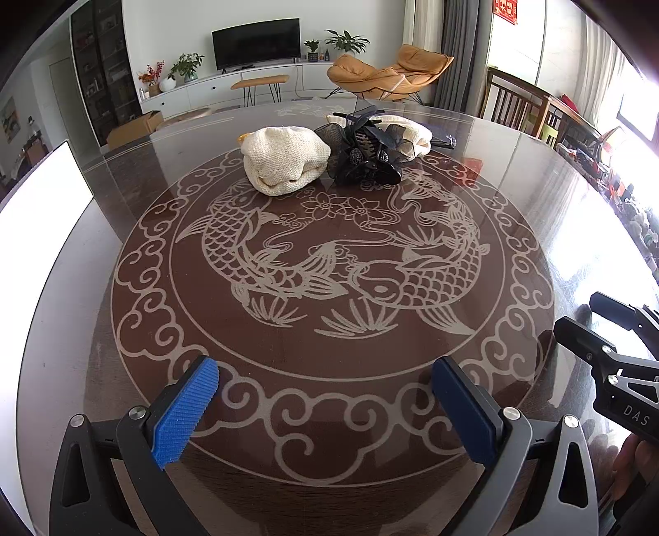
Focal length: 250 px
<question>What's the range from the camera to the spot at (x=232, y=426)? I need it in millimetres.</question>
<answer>98 millimetres</answer>
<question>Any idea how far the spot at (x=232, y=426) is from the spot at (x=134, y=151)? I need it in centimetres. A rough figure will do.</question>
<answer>47 centimetres</answer>
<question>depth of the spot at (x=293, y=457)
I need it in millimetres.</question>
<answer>91 millimetres</answer>
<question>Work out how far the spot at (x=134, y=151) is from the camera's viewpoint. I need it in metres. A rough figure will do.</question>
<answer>0.31 metres</answer>
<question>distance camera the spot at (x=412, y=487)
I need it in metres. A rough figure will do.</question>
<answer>0.08 metres</answer>
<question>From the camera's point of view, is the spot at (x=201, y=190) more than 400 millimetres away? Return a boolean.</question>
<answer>False</answer>
